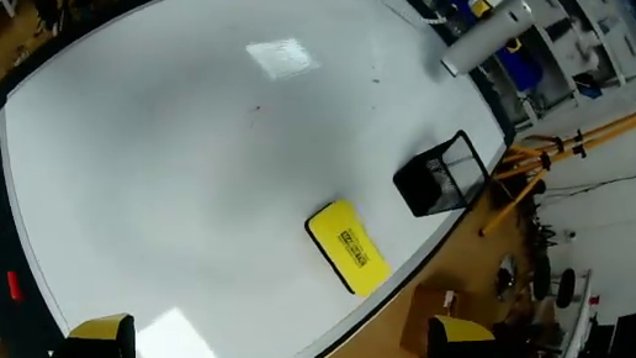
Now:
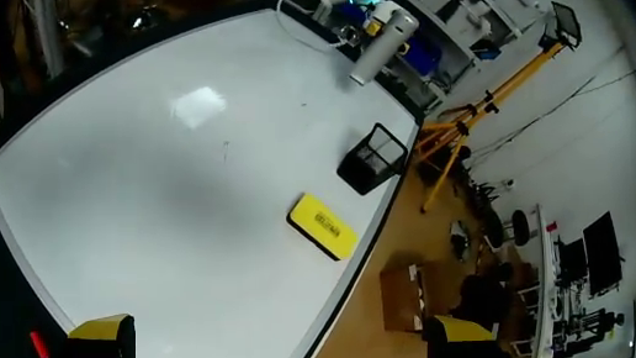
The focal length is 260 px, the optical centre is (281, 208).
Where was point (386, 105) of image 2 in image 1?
[475, 108]
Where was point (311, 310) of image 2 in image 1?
[297, 342]
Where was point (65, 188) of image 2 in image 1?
[67, 131]
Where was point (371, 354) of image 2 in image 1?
out of view
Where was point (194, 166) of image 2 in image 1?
[209, 129]
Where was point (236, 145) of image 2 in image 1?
[271, 112]
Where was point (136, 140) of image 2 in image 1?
[152, 86]
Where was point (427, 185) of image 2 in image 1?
[493, 207]
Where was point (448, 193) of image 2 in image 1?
[510, 222]
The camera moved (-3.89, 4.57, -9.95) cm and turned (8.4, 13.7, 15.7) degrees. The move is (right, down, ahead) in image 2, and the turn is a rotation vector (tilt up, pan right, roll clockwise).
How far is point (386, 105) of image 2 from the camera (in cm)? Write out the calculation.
Match in image 1: (475, 108)
Lens distortion: too large to triangulate
Estimated depth: about 63.5 cm
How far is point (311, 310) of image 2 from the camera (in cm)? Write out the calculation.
Match in image 1: (297, 342)
Lens distortion: too large to triangulate
Estimated depth: about 35.1 cm
